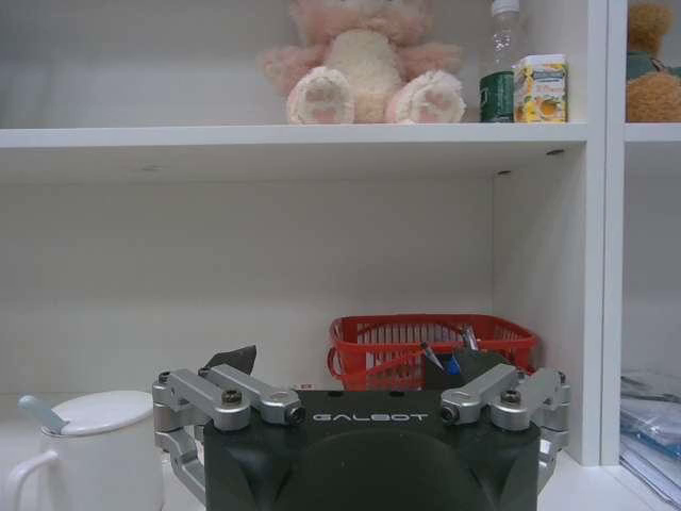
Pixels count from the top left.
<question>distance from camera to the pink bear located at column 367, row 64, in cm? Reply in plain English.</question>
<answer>The pink bear located at column 367, row 64 appears at a camera distance of 49.6 cm.</answer>
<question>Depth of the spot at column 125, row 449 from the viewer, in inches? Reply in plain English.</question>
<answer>Along the camera's viewing axis, the spot at column 125, row 449 is 12.7 in out.</answer>
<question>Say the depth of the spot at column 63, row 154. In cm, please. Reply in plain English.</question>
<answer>The spot at column 63, row 154 is at a depth of 43.2 cm.</answer>
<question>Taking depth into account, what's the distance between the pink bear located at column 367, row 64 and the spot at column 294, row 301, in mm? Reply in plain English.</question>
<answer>Going straight from the pink bear located at column 367, row 64 to the spot at column 294, row 301 covers 352 mm.</answer>
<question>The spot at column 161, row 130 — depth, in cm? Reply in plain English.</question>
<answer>Along the camera's viewing axis, the spot at column 161, row 130 is 39.9 cm out.</answer>
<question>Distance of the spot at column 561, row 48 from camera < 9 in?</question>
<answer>Nope.</answer>
